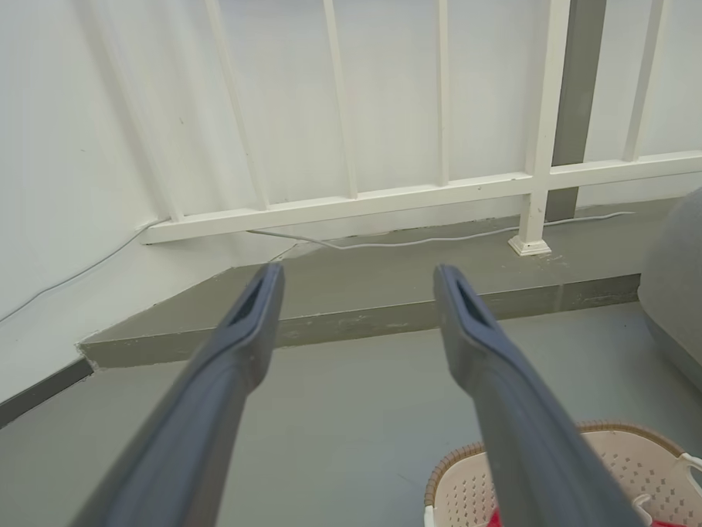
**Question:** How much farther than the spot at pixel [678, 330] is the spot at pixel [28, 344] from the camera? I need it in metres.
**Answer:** About 0.153 m

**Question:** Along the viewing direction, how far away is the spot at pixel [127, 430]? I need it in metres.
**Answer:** About 0.674 m

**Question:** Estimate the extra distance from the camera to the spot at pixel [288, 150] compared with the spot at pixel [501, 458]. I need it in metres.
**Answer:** About 0.905 m

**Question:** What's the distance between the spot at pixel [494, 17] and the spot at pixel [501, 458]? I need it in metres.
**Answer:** About 1.027 m

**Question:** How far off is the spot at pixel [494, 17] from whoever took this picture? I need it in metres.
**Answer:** About 0.847 m

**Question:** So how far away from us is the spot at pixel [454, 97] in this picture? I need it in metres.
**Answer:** About 0.933 m

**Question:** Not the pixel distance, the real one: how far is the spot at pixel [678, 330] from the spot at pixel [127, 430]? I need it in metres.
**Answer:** About 0.925 m

